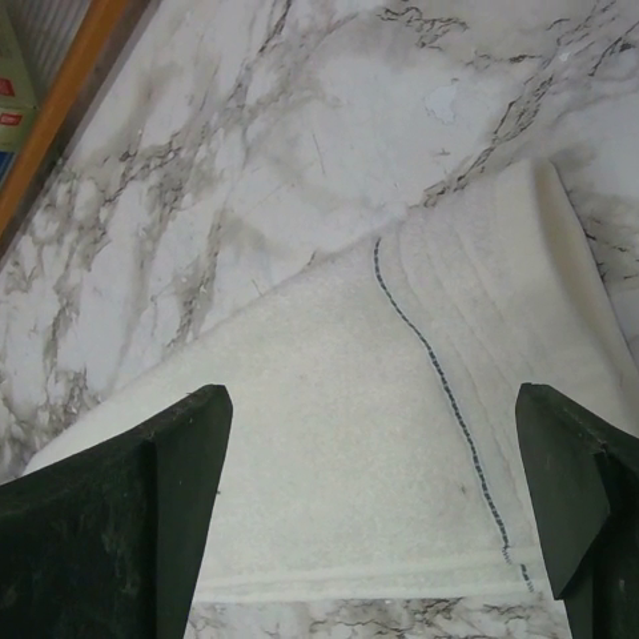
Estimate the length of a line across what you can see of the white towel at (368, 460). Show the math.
Physical size ≈ 16.2 cm
Edges: (274, 290), (443, 596)
Apparent size = √((443 - 274)² + (596 - 290)²) = 350 px
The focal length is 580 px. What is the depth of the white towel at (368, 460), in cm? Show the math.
Depth = focal length × physical size / apparent size = 580 × 16.2 / 350 = 26.8 cm
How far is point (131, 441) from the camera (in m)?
0.101
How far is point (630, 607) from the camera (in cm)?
8.1
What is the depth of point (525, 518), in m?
0.224
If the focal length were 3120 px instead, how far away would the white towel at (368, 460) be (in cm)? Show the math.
Depth = focal length × physical size / apparent size = 3120 × 16.2 / 350 = 144.4 cm
